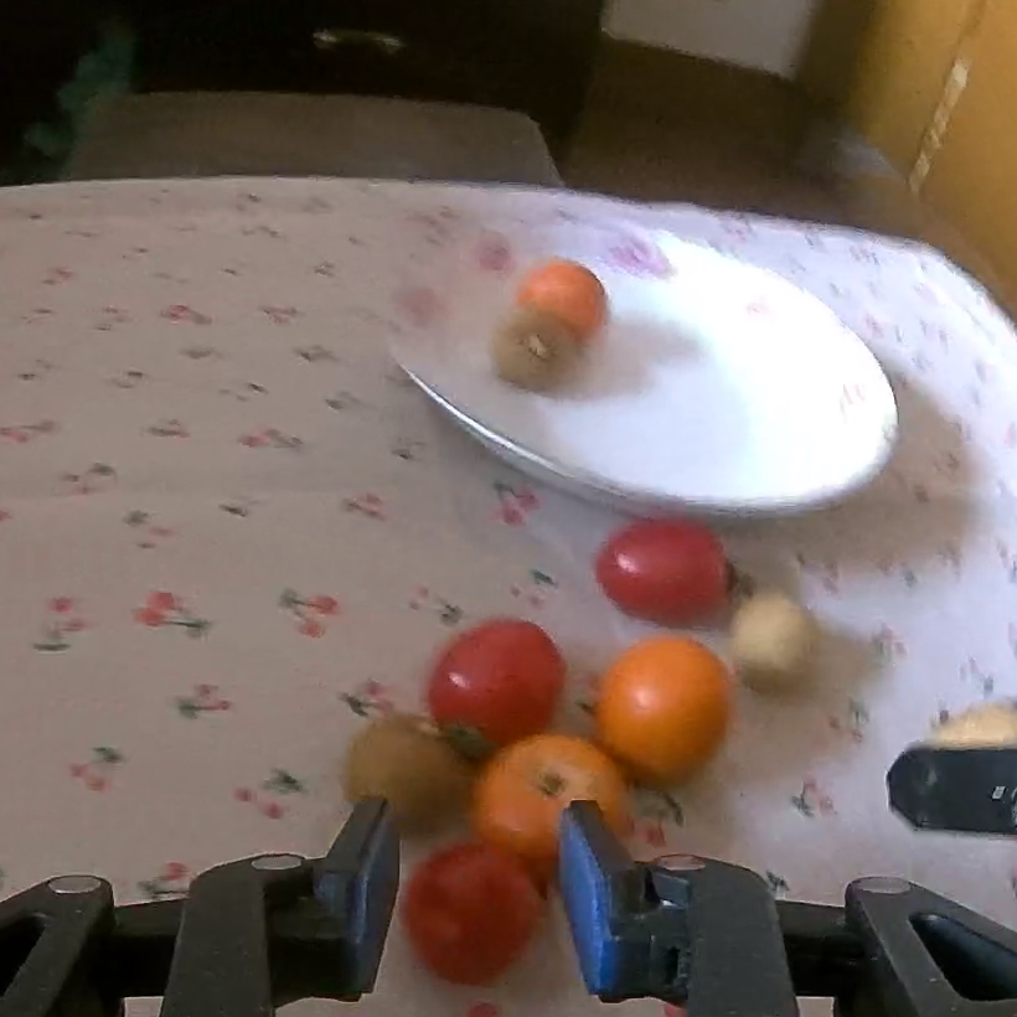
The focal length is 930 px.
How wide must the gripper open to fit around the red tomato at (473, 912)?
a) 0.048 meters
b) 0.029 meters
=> b
